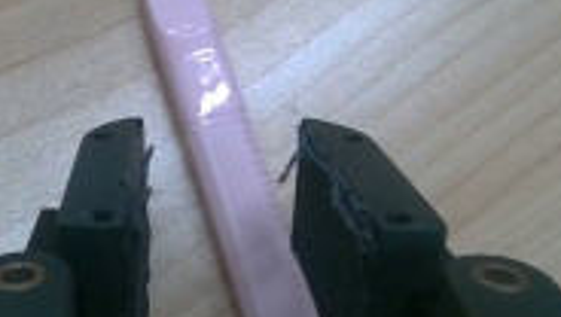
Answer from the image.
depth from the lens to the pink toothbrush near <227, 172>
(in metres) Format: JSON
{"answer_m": 0.123}
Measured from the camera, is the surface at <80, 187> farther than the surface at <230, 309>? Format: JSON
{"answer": false}
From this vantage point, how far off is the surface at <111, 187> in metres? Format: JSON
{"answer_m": 0.079}
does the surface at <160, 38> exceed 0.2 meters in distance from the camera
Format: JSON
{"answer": false}
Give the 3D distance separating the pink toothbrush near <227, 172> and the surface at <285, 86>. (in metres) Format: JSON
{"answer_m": 0.023}
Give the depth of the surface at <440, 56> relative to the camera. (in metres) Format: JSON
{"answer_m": 0.145}
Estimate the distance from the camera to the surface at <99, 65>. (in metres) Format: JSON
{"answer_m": 0.127}
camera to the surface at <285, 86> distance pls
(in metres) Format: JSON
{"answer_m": 0.135}
